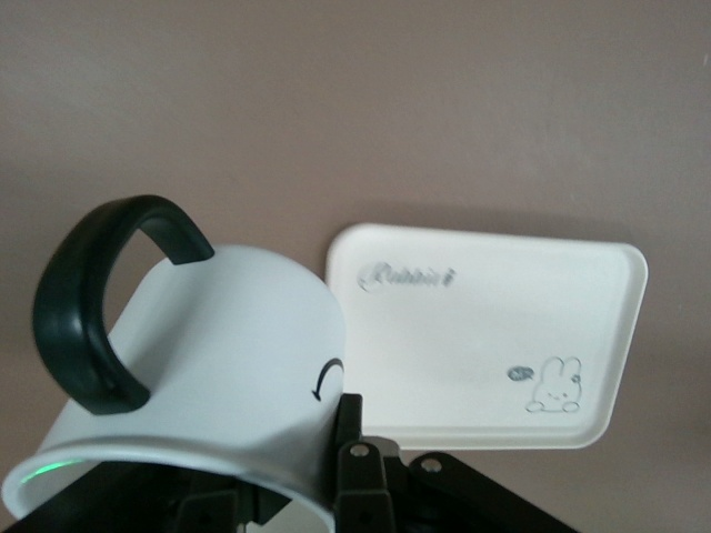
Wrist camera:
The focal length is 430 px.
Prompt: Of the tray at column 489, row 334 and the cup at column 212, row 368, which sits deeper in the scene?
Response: the tray

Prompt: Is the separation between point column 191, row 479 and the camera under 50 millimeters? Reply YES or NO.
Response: NO

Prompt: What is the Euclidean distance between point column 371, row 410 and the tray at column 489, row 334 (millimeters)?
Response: approx. 136 millimeters

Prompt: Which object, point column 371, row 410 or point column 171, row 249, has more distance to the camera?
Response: point column 371, row 410

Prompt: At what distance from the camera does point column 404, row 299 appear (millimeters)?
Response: approx. 397 millimeters

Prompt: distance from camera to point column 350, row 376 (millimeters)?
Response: approx. 408 millimeters

